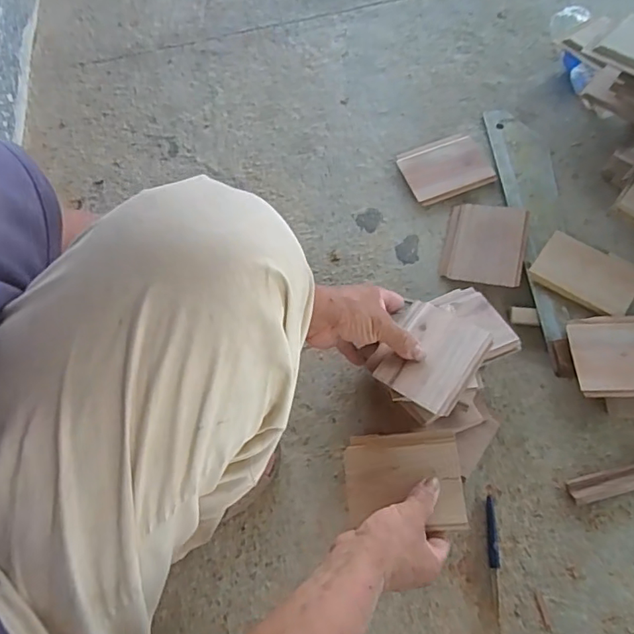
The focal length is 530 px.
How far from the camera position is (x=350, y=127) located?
841 mm

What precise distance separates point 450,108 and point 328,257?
1.069 feet

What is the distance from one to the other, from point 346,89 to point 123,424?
76.0cm

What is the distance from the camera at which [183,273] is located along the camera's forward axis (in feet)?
0.829

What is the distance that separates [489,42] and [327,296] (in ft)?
2.080

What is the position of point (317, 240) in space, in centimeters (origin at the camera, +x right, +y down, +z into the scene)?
(0.0, -10.8, 75.5)

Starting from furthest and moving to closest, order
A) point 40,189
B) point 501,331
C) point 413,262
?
1. point 413,262
2. point 501,331
3. point 40,189

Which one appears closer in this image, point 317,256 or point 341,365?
point 341,365

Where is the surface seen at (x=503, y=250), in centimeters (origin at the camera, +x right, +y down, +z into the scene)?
(24.5, -8.7, 69.2)

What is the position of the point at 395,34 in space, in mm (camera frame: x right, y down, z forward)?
(136, -491, 917)

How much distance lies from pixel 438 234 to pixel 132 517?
1.869ft

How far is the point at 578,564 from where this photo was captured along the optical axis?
1.845ft

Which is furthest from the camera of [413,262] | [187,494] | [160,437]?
[413,262]

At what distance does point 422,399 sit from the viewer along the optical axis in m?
0.543

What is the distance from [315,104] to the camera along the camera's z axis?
862mm

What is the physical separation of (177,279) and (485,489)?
18.93 inches

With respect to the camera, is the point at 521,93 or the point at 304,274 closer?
the point at 304,274

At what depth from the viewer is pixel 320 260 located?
741 millimetres

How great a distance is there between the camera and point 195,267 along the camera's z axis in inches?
10.00

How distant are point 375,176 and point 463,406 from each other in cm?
37.6

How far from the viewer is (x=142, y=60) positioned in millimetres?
942

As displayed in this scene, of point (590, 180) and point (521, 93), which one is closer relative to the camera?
point (590, 180)

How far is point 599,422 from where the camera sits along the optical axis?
618 mm
